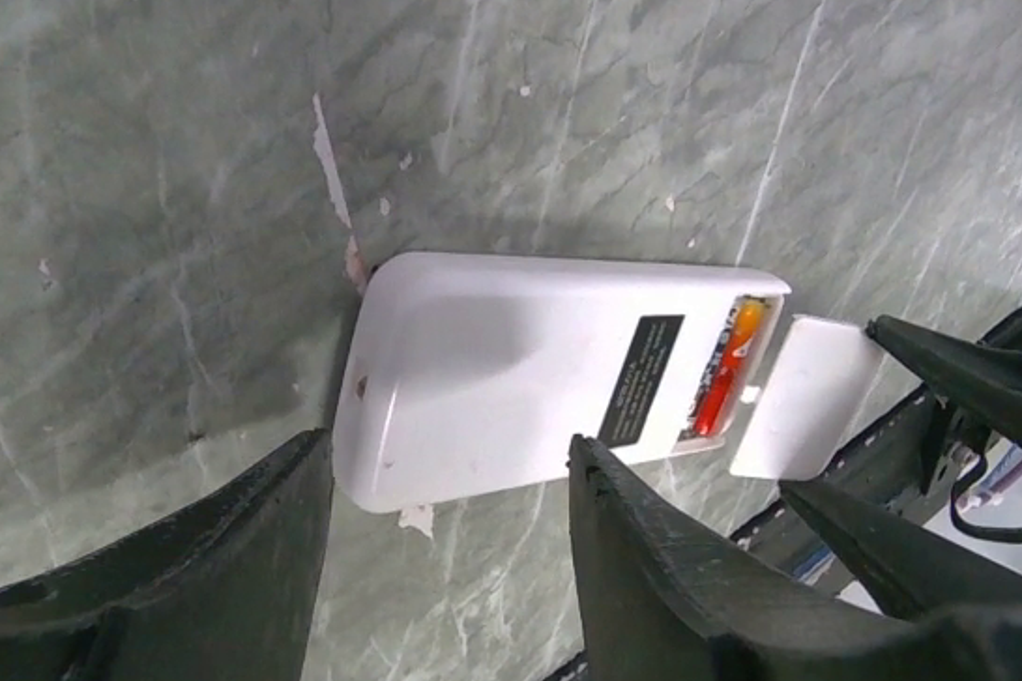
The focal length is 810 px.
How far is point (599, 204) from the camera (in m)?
0.186
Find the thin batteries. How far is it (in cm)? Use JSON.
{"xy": [723, 371], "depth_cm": 21.8}
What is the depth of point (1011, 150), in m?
0.307
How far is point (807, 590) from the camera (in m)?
0.081
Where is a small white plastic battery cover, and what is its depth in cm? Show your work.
Pixel: (809, 395)
Edges: (775, 478), (846, 323)
Span in pixels = sqrt((846 - 775)**2 + (478 - 323)**2) = 170 px
Real span ~ 4.9 cm
Depth = focal length * real span / span in pixels = 810 * 4.9 / 170 = 23.3 cm
